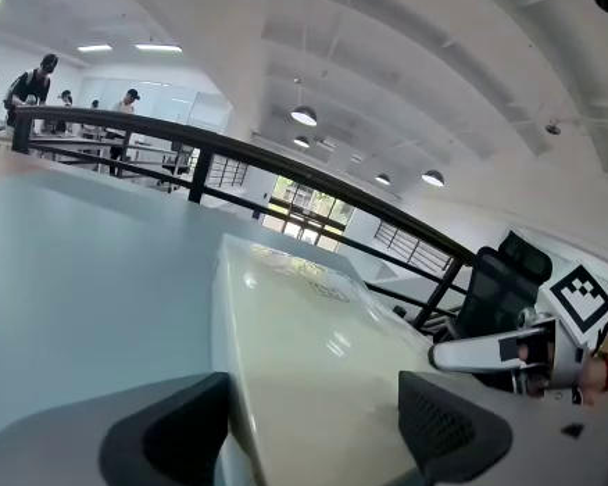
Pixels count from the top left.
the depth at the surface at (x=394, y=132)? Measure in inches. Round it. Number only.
183
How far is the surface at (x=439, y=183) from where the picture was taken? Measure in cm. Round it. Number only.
386
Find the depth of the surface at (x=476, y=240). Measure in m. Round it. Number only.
3.92
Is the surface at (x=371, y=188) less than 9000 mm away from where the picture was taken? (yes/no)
yes
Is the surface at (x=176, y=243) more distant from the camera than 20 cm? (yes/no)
yes
